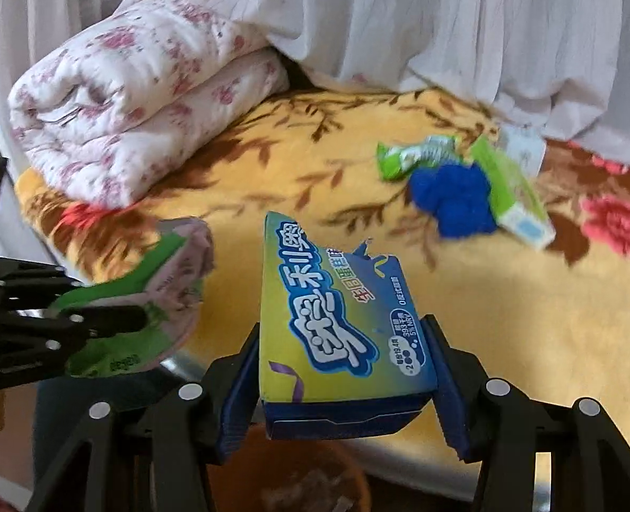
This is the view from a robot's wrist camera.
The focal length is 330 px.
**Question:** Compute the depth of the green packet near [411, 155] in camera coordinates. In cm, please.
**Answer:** about 39.1 cm

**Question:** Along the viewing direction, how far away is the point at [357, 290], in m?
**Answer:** about 0.114 m

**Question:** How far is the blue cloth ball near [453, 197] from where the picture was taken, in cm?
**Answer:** about 32.7 cm

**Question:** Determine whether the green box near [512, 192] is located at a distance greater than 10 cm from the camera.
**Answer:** yes

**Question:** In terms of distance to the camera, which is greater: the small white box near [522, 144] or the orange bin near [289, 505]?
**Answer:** the orange bin

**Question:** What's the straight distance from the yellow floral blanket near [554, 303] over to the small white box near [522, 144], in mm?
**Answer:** about 262 mm

